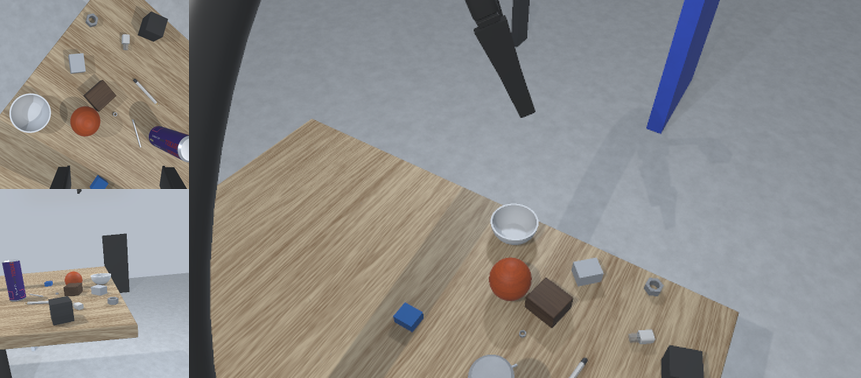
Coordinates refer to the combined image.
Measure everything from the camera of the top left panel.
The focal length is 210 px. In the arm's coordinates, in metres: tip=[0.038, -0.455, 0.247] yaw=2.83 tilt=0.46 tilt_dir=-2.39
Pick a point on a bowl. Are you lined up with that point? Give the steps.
Bowl: pixel (30, 113)
Going straight down, the gripper lands at: (73, 120)
Error right in the image ≈ -0.091 m
Error up in the image ≈ 0.012 m
Image right, in the arm's axes = (cos(yaw), sin(yaw)) = (cos(2.83), sin(2.83)) = (-0.952, 0.307)
Image up, in the arm's axes = (-sin(yaw), cos(yaw)) = (-0.307, -0.952)
Move = error right × image right + error up × image up = -0.091 × (-0.952, 0.307) + 0.012 × (-0.307, -0.952) = (0.083, -0.039) m
New position = tip + move = (0.038, -0.455) + (0.083, -0.039) = (0.121, -0.494) m
Distance to move = √(0.083² + (-0.039)²) = 0.092 m
Lined up (within 0.02 m)? 0.092 ≥ 0.02, so no
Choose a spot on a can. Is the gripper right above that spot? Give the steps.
Can: pixel (175, 143)
Going straight down, the gripper lands at: (73, 120)
Error right in the image ≈ 0.198 m
Error up in the image ≈ -0.041 m
Image right, in the arm's axes = (cos(yaw), sin(yaw)) = (cos(2.83), sin(2.83)) = (-0.952, 0.307)
Image up, in the arm's axes = (-sin(yaw), cos(yaw)) = (-0.307, -0.952)
Move = error right × image right + error up × image up = 0.198 × (-0.952, 0.307) + (-0.041) × (-0.307, -0.952) = (-0.176, 0.100) m
New position = tip + move = (0.038, -0.455) + (-0.176, 0.100) = (-0.138, -0.355) m
Distance to move = √((-0.176)² + 0.100²) = 0.202 m
Lined up (within 0.02 m)? 0.202 ≥ 0.02, so no
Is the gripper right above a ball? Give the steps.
Ball: pixel (85, 121)
Going straight down, the gripper lands at: (73, 120)
Error right in the image ≈ 0.023 m
Error up in the image ≈ -0.001 m
Image right, in the arm's axes = (cos(yaw), sin(yaw)) = (cos(2.83), sin(2.83)) = (-0.952, 0.307)
Image up, in the arm's axes = (-sin(yaw), cos(yaw)) = (-0.307, -0.952)
Move = error right × image right + error up × image up = 0.023 × (-0.952, 0.307) + (-0.001) × (-0.307, -0.952) = (-0.022, 0.008) m
New position = tip + move = (0.038, -0.455) + (-0.022, 0.008) = (0.016, -0.447) m
Distance to move = √((-0.022)² + 0.008²) = 0.023 m
Lined up (within 0.02 m)? 0.023 ≥ 0.02, so no
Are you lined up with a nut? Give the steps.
Nut: pixel (115, 115)
Going straight down, the gripper lands at: (73, 120)
Error right in the image ≈ 0.109 m
Error up in the image ≈ 0.005 m
Image right, in the arm's axes = (cos(yaw), sin(yaw)) = (cos(2.83), sin(2.83)) = (-0.952, 0.307)
Image up, in the arm's axes = (-sin(yaw), cos(yaw)) = (-0.307, -0.952)
Move = error right × image right + error up × image up = 0.109 × (-0.952, 0.307) + 0.005 × (-0.307, -0.952) = (-0.105, 0.029) m
New position = tip + move = (0.038, -0.455) + (-0.105, 0.029) = (-0.067, -0.426) m
Distance to move = √((-0.105)² + 0.029²) = 0.109 m
Lined up (within 0.02 m)? 0.109 ≥ 0.02, so no
